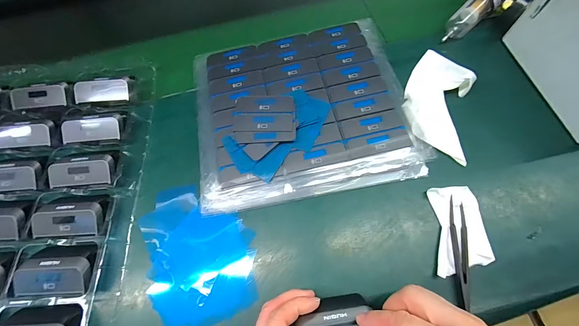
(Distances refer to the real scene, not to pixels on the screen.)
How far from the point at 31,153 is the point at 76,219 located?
148mm

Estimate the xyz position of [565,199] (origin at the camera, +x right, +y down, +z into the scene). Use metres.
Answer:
(0.297, 0.039, 0.275)

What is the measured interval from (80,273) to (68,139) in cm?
17.5

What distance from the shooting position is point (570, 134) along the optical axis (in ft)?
0.980

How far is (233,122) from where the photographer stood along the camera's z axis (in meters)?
0.314

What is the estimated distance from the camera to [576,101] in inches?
11.36

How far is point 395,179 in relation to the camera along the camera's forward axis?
294mm

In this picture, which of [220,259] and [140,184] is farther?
[140,184]

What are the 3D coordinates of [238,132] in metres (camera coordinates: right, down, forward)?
(-0.060, -0.037, 0.308)

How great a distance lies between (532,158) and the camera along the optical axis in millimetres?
299

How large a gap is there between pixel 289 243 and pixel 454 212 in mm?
177

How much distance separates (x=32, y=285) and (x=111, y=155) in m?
0.150

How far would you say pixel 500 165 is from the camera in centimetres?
29.8

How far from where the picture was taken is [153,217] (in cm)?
30.5

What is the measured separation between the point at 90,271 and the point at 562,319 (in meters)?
0.870

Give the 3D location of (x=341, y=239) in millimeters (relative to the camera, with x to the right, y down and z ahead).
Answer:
(57, 84, 282)

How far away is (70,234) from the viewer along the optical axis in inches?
11.25

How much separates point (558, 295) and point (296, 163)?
0.276m

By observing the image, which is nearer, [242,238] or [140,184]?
[242,238]

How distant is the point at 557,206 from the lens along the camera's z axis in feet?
0.892

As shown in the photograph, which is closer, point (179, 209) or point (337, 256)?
point (337, 256)
